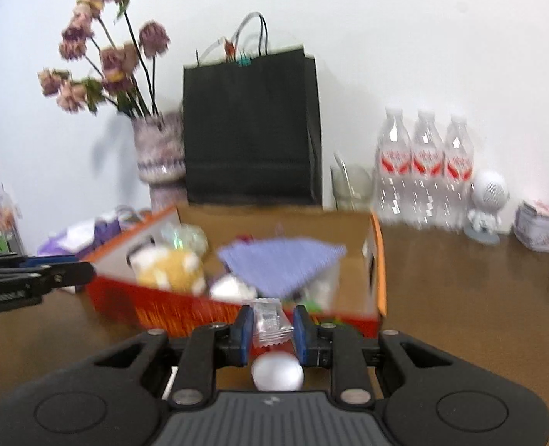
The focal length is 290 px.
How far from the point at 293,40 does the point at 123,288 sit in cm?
53.2

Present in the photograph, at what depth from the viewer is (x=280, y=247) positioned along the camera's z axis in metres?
0.339

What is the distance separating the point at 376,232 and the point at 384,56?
368 millimetres

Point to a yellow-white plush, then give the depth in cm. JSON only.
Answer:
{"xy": [169, 270], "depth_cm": 30.6}

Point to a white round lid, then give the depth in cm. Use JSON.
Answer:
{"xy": [278, 374], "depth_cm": 20.9}

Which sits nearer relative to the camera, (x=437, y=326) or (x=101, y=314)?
(x=437, y=326)

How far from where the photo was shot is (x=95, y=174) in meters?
0.804

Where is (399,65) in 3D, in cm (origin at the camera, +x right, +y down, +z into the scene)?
(23.6, -30.6, 45.0)

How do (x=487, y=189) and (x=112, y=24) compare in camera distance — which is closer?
(x=487, y=189)

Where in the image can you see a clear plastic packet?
[270, 324]

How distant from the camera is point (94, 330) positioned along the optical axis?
279 mm

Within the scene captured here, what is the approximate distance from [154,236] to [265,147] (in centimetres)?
23.7

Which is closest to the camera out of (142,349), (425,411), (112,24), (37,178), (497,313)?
(425,411)

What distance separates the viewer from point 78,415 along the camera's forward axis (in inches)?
1.49

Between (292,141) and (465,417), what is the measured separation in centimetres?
45.6

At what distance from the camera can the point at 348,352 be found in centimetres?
7.5

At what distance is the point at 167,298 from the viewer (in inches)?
9.43

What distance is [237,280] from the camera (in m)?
0.309

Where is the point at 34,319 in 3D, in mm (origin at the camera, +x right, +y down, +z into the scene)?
(-350, 132, 288)

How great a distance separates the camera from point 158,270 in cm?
30.2

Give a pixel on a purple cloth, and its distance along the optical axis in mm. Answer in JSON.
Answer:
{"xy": [283, 259], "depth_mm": 312}
